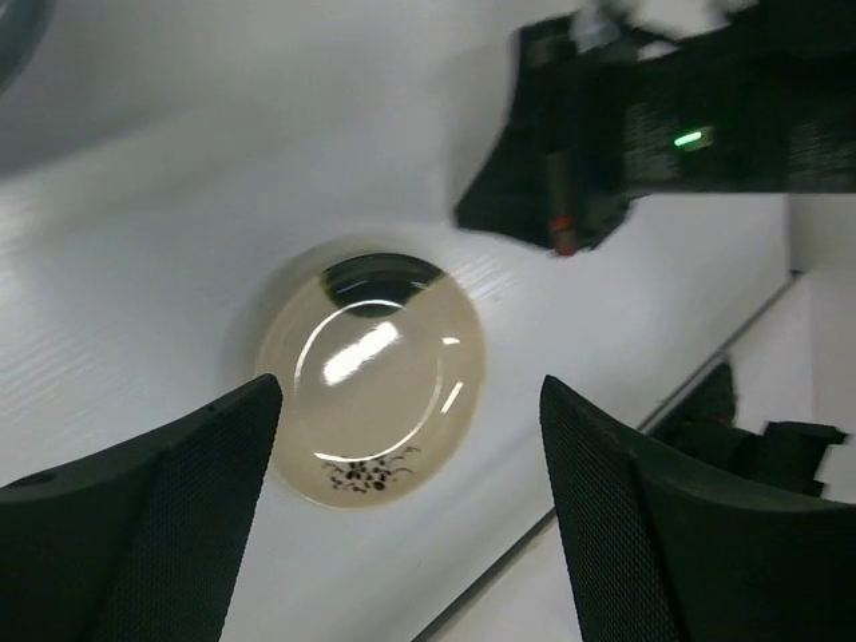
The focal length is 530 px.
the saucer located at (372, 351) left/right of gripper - left
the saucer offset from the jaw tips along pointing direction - 4.1 in
